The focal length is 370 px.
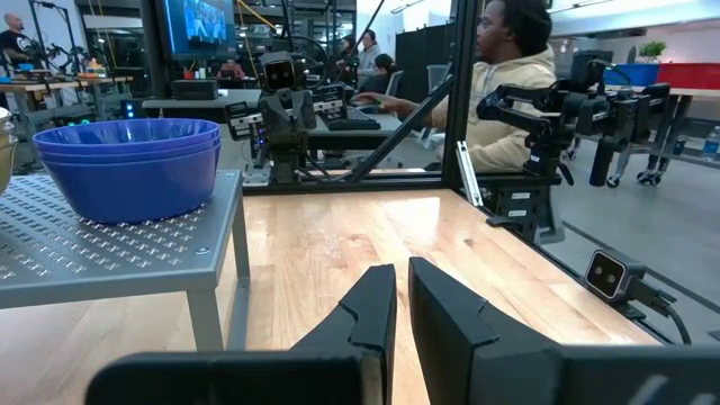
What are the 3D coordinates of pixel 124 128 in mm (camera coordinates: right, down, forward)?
(-209, -68, 316)

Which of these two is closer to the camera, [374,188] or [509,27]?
[374,188]

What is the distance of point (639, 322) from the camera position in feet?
1.325

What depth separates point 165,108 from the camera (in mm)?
1086

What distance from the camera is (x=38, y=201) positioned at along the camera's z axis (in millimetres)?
294

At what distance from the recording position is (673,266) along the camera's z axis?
2119 millimetres

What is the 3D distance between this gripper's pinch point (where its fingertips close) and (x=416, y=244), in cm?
46.5

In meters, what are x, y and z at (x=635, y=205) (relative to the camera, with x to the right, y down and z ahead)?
(2.322, -0.012, 3.078)

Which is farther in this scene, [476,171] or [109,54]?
[109,54]

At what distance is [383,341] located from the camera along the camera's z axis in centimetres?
6.2

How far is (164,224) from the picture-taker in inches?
10.33

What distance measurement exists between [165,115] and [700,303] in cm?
247.5

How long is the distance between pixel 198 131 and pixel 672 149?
446.2 cm

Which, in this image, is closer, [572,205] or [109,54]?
[572,205]

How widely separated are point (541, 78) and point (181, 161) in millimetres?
963

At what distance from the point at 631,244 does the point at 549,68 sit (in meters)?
1.962

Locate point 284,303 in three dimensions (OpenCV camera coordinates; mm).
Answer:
(-90, 110, 415)

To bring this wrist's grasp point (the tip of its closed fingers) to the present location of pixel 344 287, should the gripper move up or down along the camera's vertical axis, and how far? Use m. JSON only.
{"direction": "down", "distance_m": 0.080}

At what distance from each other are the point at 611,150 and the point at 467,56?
331 millimetres

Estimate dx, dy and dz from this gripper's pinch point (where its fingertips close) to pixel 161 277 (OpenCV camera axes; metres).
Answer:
(-0.122, 0.020, 0.091)

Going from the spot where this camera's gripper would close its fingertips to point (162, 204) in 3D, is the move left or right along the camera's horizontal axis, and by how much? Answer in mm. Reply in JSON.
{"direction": "left", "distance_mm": 157}

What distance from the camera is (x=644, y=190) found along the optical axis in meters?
3.458

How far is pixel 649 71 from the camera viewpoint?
2.805 metres

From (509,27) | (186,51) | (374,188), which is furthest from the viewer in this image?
(186,51)

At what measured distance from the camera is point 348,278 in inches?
18.45

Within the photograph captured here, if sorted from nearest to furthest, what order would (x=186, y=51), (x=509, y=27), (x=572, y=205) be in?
1. (x=509, y=27)
2. (x=186, y=51)
3. (x=572, y=205)

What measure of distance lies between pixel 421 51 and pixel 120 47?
3.101m
